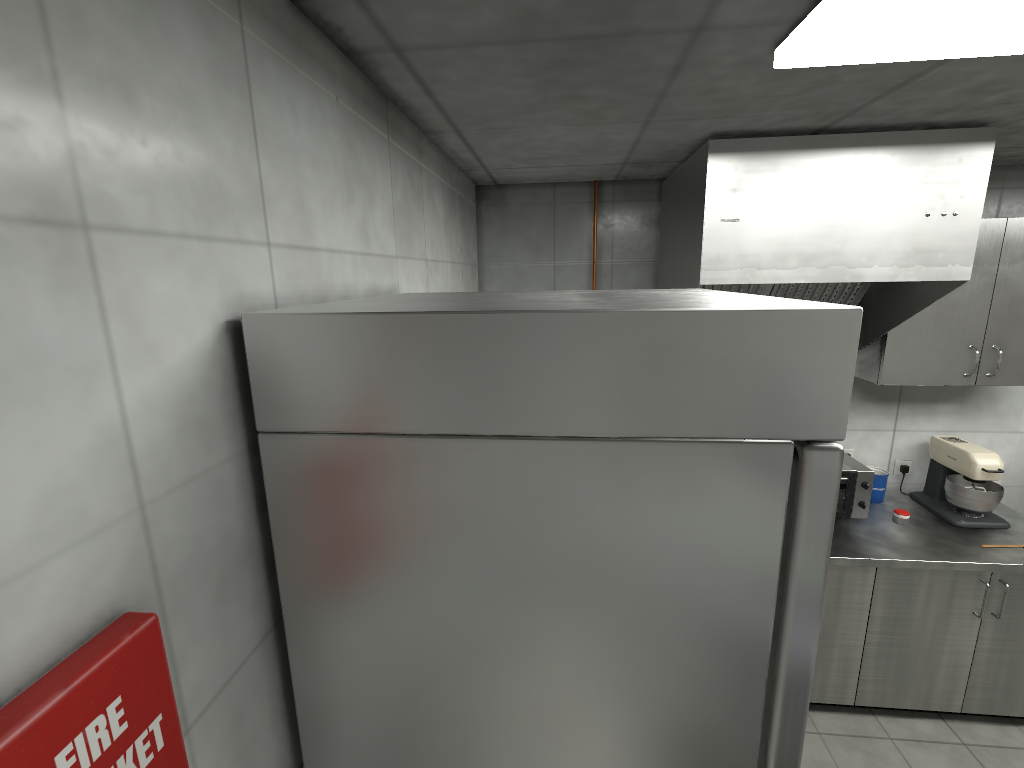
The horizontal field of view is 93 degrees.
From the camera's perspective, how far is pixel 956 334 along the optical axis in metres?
2.15

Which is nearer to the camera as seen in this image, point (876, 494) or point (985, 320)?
point (985, 320)

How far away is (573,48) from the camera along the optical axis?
1.01 meters

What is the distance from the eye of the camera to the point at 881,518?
237.6 cm

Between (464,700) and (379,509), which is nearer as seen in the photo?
(379,509)

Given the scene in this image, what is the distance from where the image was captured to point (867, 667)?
2.19m

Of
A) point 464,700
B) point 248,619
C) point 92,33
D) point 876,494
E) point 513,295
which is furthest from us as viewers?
point 876,494

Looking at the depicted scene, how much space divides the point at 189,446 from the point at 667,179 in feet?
7.59

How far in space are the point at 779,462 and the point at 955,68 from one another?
121.6 cm

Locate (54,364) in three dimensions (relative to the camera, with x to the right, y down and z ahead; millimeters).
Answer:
(-415, -18, 442)

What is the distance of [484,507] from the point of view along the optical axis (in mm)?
687

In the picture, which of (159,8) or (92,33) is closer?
(92,33)

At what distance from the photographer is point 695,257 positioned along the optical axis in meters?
1.82

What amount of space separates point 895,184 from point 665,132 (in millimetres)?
791

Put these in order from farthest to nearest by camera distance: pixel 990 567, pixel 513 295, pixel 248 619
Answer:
pixel 990 567
pixel 513 295
pixel 248 619

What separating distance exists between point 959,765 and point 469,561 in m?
2.71

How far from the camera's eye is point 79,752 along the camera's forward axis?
1.388ft

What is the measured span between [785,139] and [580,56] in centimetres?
97.7

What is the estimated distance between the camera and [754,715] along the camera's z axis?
71.7cm

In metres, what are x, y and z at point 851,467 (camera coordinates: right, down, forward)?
(1.631, 0.401, 2.339)

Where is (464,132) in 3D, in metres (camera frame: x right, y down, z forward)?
(-0.155, -0.822, 1.592)

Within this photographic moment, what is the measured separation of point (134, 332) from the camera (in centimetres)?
52.4

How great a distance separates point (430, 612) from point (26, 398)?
0.55m
